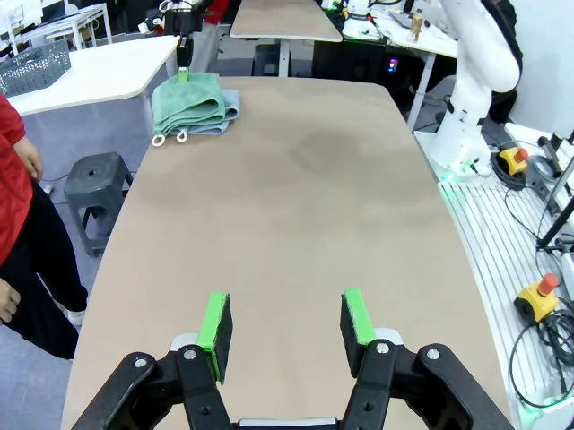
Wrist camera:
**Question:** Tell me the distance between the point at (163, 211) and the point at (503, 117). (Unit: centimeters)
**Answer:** Approx. 338.8 cm

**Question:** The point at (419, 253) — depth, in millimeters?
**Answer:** Approx. 500 mm

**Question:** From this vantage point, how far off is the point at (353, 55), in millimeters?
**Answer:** Approx. 1792 mm

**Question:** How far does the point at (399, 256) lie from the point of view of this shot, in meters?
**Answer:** Approx. 0.492 m

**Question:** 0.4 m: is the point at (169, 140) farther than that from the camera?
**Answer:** Yes

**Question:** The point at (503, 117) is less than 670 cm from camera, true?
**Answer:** Yes

